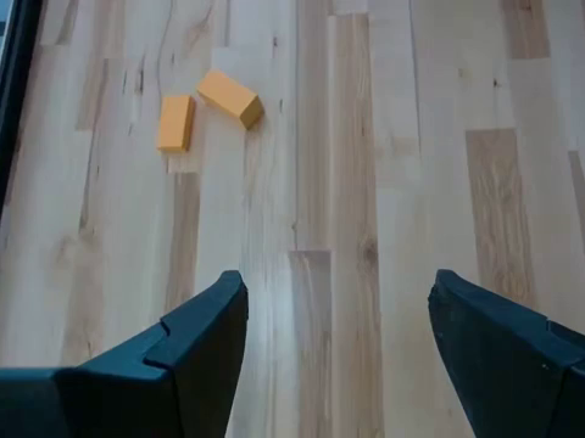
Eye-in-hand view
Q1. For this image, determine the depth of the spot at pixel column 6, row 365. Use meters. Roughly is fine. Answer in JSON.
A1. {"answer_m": 0.39}

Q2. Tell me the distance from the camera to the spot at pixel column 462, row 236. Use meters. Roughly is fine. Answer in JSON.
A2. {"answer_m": 0.36}

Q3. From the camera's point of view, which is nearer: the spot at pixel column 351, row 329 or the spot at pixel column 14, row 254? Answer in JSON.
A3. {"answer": "spot at pixel column 351, row 329"}

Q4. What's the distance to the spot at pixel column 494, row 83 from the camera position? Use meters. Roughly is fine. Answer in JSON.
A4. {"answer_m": 0.39}

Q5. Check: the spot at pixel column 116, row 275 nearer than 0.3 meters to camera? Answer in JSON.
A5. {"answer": false}

